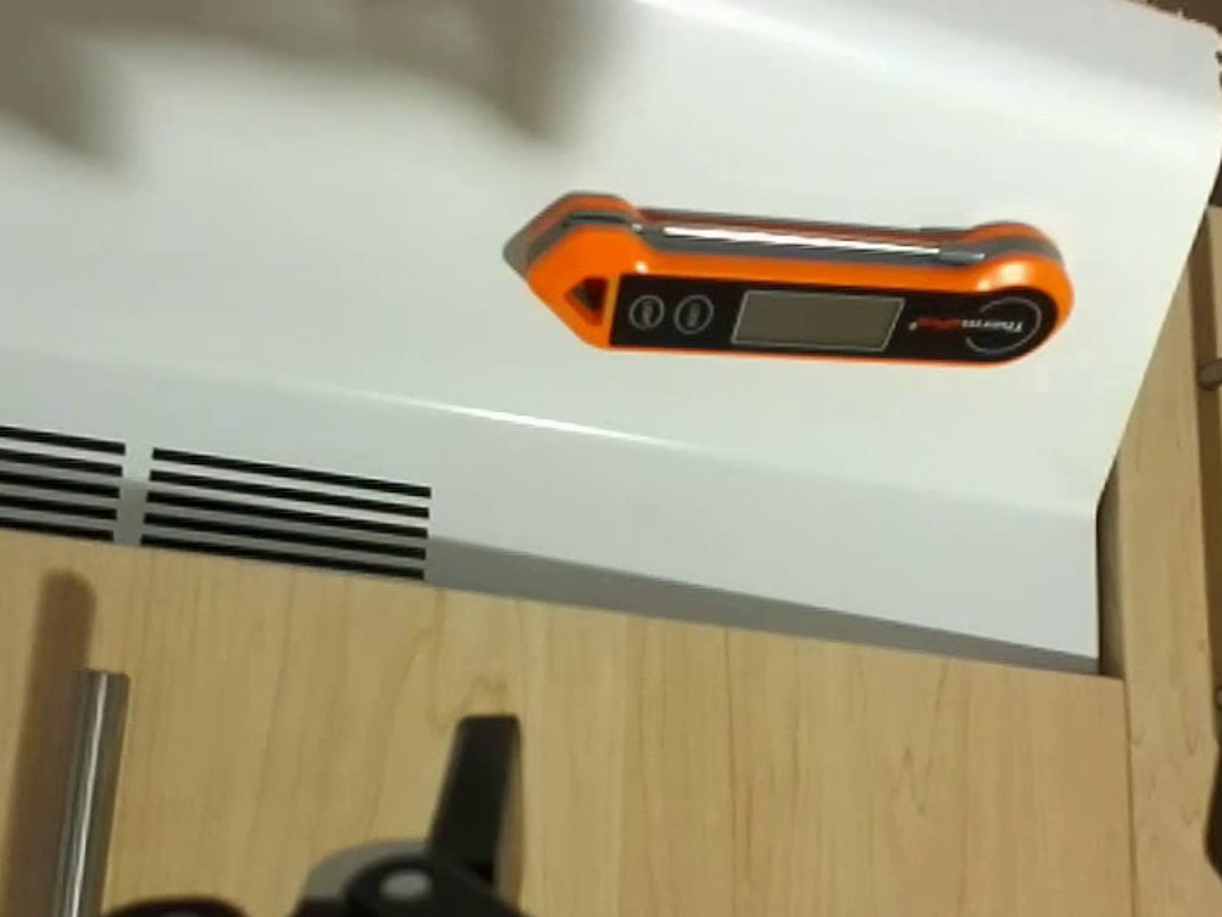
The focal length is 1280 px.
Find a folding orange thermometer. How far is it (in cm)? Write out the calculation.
Pixel: (657, 276)
Endpoints: (783, 353), (792, 223)
Size in pixels = sqrt((792 - 783)^2 + (353 - 223)^2) = 130 px
Real size ≈ 3.6 cm
Distance = focal length * real size / size in pixels = 1280 * 3.6 / 130 = 35.4 cm
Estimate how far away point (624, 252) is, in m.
0.34
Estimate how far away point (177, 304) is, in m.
0.36
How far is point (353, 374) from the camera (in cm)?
39.0
